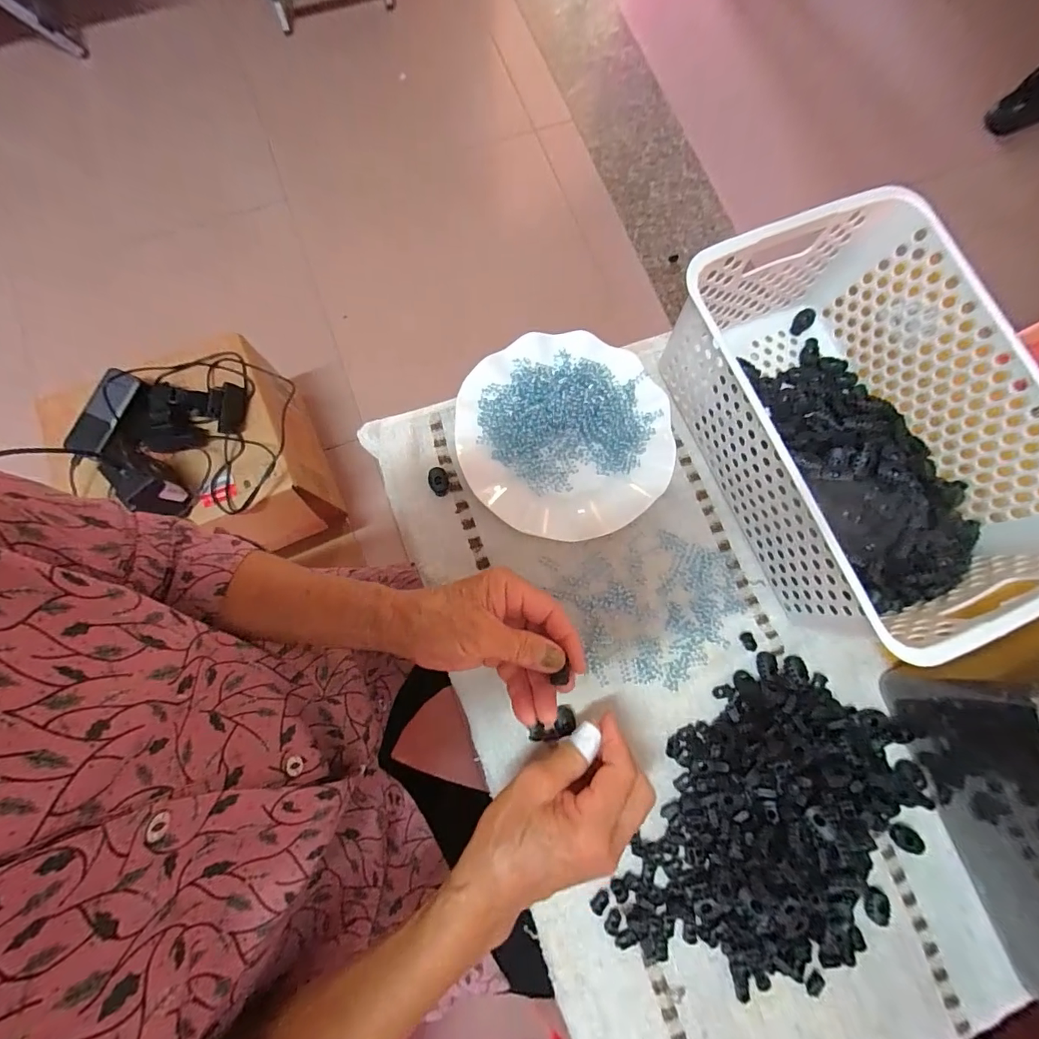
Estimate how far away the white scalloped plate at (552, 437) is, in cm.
39.7
